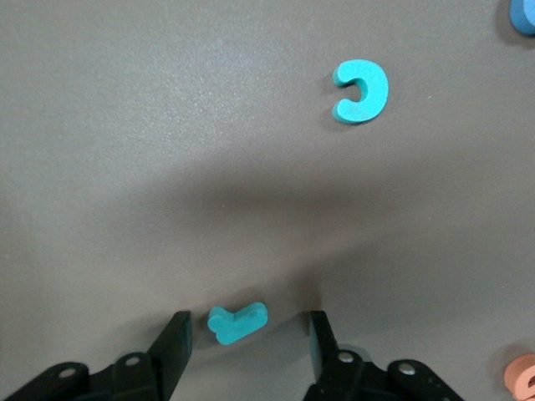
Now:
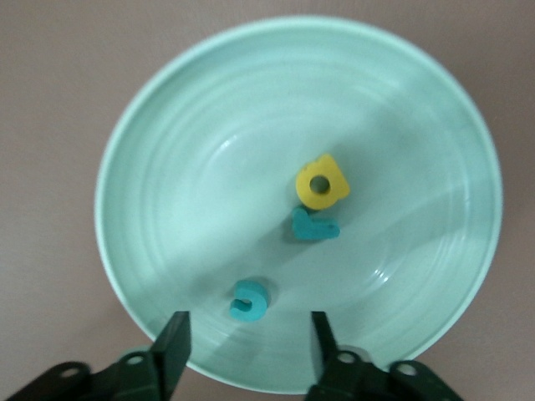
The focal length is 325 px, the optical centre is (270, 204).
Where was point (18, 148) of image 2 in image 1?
out of view
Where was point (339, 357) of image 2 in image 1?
on the gripper
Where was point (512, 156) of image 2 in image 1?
[27, 308]
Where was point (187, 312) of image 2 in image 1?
on the gripper
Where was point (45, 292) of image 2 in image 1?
out of view
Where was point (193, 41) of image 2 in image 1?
out of view
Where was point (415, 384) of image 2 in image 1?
on the gripper
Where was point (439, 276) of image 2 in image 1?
out of view
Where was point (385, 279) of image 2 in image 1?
out of view
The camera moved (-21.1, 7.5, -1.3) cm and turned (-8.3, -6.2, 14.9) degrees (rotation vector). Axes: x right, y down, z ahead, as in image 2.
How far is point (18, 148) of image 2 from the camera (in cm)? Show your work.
Same point in image 1: out of view, so can't triangulate
Depth by eye ≈ 17.0 cm
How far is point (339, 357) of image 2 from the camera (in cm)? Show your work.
Same point in image 1: it moves with the camera, so can't triangulate
Depth by eye ≈ 11.3 cm
